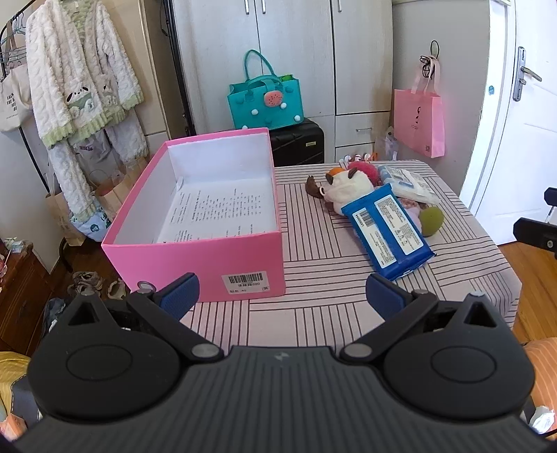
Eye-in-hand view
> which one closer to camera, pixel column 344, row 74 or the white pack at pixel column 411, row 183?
white pack at pixel column 411, row 183
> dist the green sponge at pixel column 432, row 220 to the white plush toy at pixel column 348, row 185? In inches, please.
5.8
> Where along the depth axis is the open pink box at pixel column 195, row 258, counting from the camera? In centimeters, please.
25.3
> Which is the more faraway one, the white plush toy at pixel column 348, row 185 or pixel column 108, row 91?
pixel column 108, row 91
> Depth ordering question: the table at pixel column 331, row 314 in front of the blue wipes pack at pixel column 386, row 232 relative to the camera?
yes
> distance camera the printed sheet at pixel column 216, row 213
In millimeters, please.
446
